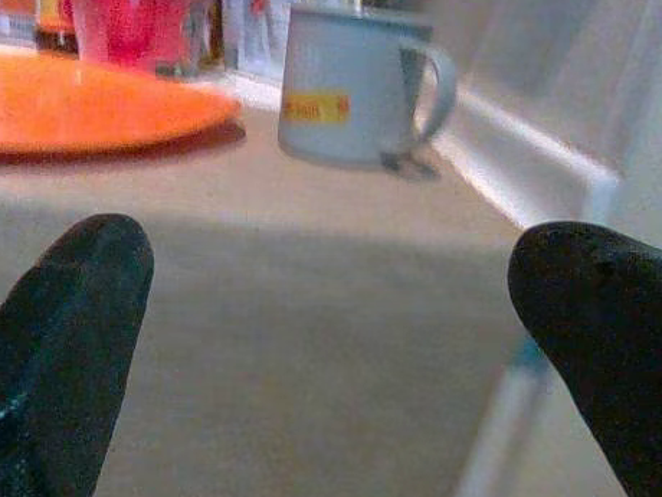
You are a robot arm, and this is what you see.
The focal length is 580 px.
Say whether the spot at x=553, y=167 is located less than 20 cm from the camera that shot this. Yes or no? Answer: no
What's the distance to the grey mug at x=351, y=84 from the camera position in centimeters? Answer 'not visible' if you can't see it. Answer: 29.6 cm.
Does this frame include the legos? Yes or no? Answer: no
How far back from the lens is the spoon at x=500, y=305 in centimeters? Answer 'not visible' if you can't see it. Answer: not visible
